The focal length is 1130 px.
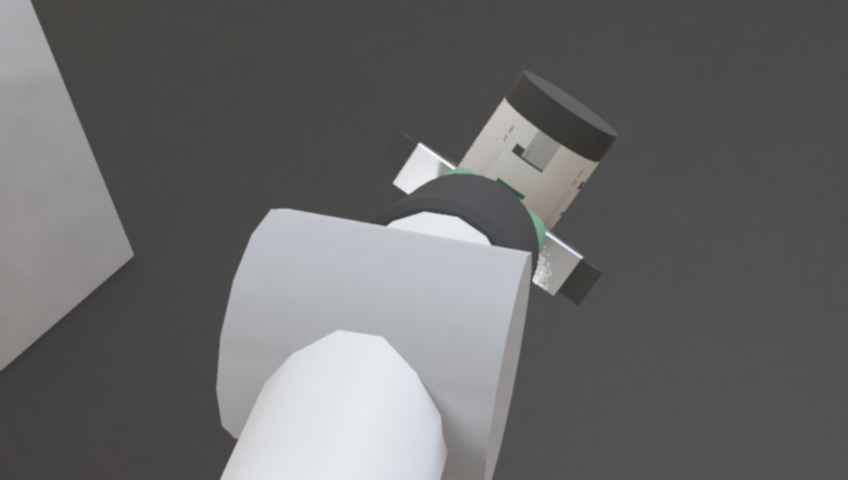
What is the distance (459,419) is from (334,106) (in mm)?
1571

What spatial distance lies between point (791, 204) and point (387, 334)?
4.945ft

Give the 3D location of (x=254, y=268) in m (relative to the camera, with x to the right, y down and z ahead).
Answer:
(-0.044, 0.007, 0.291)

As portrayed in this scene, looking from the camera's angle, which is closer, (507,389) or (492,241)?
(507,389)

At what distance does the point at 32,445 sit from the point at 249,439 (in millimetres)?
1323

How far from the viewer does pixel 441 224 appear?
1.184ft

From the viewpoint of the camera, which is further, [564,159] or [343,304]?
[564,159]

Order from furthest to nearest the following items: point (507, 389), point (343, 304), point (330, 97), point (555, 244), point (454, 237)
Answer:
point (330, 97)
point (555, 244)
point (454, 237)
point (507, 389)
point (343, 304)

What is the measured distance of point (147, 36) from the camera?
6.326 ft

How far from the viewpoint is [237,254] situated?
165.4 centimetres

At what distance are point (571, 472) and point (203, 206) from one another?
68.2 cm

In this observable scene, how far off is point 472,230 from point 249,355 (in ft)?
0.36

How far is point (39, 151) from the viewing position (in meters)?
1.39

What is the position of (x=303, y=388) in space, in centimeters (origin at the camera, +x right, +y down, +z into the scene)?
(-2.9, 3.6, 27.0)

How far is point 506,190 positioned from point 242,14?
160.6 centimetres

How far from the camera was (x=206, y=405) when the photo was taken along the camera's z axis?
1.51 m

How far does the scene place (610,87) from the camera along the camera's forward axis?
6.003ft

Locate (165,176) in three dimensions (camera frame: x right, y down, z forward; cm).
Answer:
(-39.9, -9.8, 174.5)

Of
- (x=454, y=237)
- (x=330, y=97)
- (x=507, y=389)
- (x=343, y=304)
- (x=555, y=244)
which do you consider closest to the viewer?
(x=343, y=304)

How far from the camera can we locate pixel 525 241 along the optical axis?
15.92 inches

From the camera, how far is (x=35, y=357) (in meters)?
1.56

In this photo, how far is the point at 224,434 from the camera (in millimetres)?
1484

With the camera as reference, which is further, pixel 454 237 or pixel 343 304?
pixel 454 237
